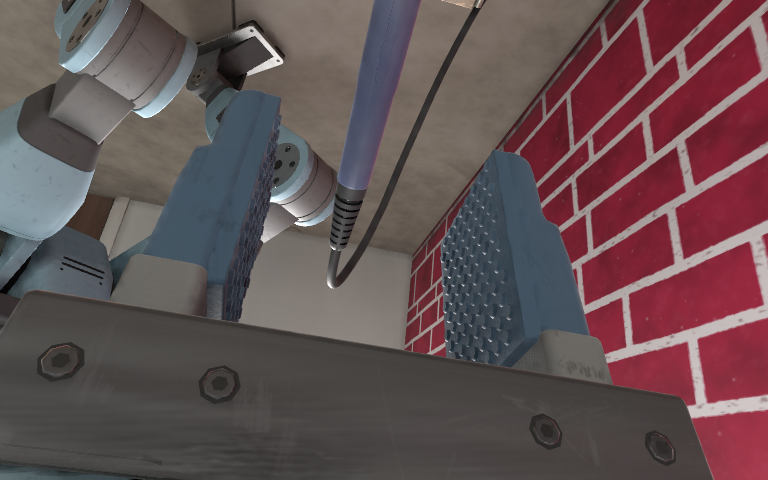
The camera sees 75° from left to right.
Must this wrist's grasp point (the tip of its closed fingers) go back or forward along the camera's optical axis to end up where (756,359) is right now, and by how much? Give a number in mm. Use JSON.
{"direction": "forward", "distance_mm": 424}

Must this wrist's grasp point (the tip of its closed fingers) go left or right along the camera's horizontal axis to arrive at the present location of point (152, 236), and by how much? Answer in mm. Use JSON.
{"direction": "left", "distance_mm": 34}

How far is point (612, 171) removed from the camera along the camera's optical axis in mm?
887

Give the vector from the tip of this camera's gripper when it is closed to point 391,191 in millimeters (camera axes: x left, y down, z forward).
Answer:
(-7, -12, 157)

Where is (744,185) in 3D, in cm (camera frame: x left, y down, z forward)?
(-44.2, -6.7, 61.3)

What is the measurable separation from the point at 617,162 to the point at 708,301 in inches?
12.81

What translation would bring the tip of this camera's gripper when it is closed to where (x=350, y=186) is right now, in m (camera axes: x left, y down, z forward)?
(0.010, -0.005, 0.061)

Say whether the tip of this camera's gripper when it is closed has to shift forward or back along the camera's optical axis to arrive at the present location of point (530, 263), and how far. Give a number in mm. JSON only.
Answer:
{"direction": "back", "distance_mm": 33}

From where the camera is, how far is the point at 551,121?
3.801ft

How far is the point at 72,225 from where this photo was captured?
195.4 cm

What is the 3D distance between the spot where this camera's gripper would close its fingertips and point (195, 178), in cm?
5.2

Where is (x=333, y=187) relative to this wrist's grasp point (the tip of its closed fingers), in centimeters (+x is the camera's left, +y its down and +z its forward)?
(9.0, -8.2, 79.5)

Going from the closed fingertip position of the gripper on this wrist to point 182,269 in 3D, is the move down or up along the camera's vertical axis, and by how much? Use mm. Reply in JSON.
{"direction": "down", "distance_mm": 20}

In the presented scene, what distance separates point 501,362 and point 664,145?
2.642 ft

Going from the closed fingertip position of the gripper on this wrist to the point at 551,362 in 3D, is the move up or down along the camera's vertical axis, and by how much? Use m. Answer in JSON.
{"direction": "down", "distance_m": 0.036}

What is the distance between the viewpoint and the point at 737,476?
1.801ft

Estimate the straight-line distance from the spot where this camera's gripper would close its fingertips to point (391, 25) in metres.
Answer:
0.06

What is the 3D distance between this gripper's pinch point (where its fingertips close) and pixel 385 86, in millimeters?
55

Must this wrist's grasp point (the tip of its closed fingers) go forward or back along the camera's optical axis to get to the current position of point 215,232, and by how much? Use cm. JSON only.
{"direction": "back", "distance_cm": 4.8}

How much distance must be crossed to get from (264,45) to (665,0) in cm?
83.2
